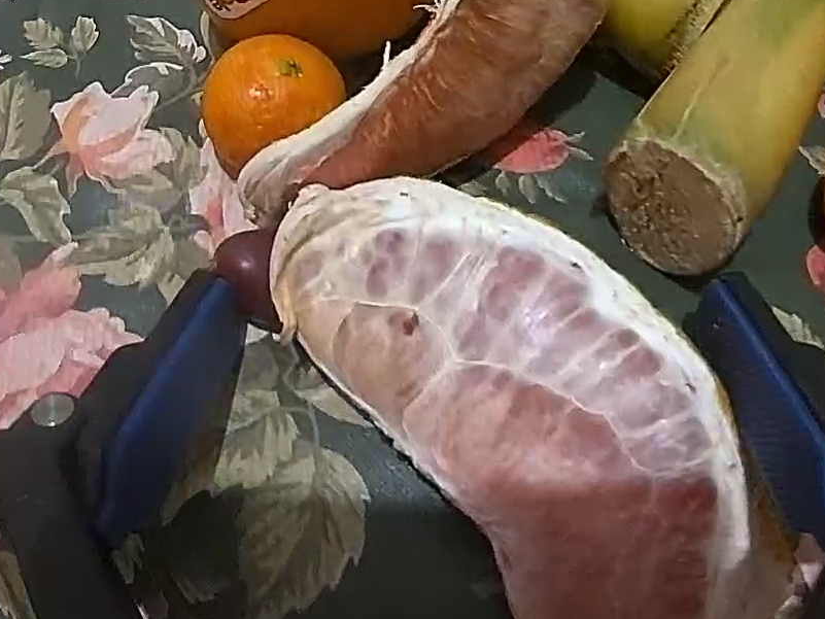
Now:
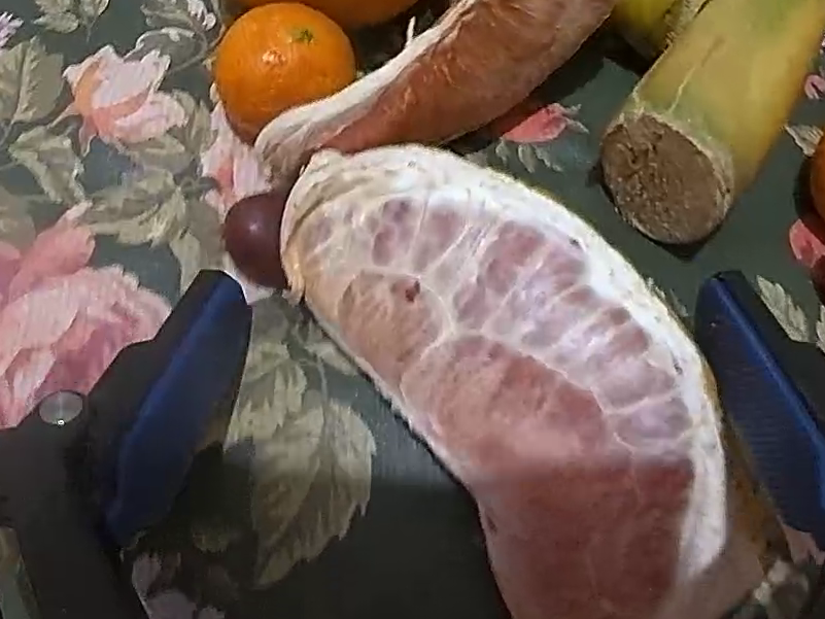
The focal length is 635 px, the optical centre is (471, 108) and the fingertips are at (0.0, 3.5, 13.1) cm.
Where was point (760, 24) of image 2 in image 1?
[766, 38]
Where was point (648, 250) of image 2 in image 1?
[656, 280]
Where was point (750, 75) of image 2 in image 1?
[758, 93]
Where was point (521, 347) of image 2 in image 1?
[527, 374]
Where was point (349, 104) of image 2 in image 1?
[329, 133]
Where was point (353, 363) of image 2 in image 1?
[350, 401]
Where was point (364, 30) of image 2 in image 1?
[352, 59]
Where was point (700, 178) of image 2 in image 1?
[708, 206]
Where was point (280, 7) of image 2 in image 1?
[268, 39]
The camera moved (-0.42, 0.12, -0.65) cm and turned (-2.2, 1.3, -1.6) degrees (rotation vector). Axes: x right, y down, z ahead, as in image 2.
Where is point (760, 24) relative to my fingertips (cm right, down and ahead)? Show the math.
Same point in image 1: (766, 38)
Lens distortion: too large to triangulate
Depth by eye ≈ 14.1 cm
Right of the camera ≈ 7.0 cm
Down from the camera ≈ -2.0 cm
Offset = (right, down, depth) - fingertips = (7.0, -2.0, 14.1) - (0.0, 3.5, 13.1) = (7.0, -5.5, 1.0) cm
Between the fingers? no
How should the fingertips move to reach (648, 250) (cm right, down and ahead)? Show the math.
Same point in image 1: (656, 280)
Lens distortion: too large to triangulate
Depth by eye ≈ 13.6 cm
Right of the camera ≈ 4.0 cm
Down from the camera ≈ 3.2 cm
Offset = (right, down, depth) - fingertips = (4.0, 3.2, 13.6) - (0.0, 3.5, 13.1) = (4.0, -0.3, 0.5) cm
Between the fingers? maybe
